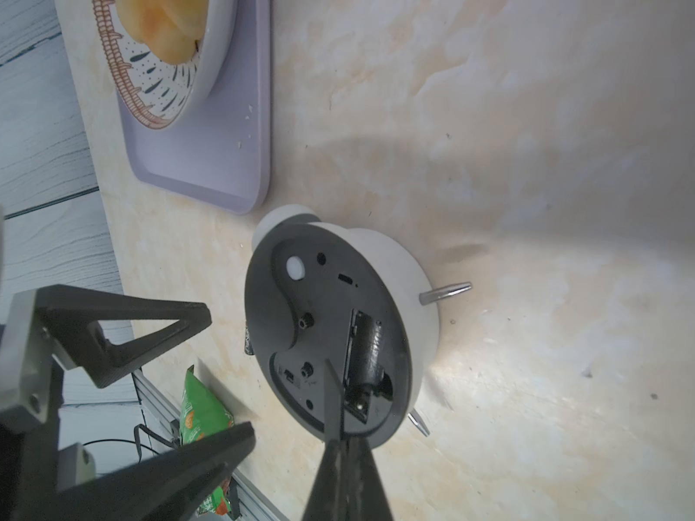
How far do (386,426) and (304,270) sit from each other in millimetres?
78

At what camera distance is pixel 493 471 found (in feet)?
0.53

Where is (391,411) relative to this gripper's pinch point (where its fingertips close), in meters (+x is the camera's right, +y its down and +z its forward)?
(0.019, 0.008, 0.036)

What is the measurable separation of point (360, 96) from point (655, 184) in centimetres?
13.5

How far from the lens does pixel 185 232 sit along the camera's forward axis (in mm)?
343

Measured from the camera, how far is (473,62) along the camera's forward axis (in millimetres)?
132

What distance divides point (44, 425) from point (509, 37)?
0.778ft

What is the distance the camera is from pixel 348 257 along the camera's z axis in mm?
128

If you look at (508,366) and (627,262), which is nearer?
(627,262)

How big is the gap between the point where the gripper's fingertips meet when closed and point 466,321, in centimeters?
9.2

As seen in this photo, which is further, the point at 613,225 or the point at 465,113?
the point at 465,113

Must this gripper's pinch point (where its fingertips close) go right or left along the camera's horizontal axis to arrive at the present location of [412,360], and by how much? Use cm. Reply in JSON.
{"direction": "right", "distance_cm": 2.7}

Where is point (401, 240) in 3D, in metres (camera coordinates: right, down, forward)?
(0.031, -0.010, 0.170)

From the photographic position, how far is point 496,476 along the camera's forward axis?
0.525 feet

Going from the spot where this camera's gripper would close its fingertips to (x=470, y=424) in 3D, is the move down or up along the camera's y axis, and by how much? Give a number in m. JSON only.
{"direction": "down", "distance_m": 0.033}

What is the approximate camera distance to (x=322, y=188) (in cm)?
20.1

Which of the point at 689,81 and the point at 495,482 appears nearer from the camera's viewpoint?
the point at 689,81

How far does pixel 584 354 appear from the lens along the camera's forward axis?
12.5cm

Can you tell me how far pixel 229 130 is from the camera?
0.810ft

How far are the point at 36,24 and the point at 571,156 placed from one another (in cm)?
68.7

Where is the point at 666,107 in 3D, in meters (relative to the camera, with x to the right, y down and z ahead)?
(0.105, -0.047, 0.100)

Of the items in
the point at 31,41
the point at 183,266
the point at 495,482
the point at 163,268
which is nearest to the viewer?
the point at 495,482

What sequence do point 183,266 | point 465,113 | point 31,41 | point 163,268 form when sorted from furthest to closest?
point 31,41, point 163,268, point 183,266, point 465,113

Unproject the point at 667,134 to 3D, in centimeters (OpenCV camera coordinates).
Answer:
(10.7, -3.9, 10.0)

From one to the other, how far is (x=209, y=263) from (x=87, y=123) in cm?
36.2

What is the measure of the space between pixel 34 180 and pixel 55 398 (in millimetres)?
544

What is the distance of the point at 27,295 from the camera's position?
13.3 centimetres
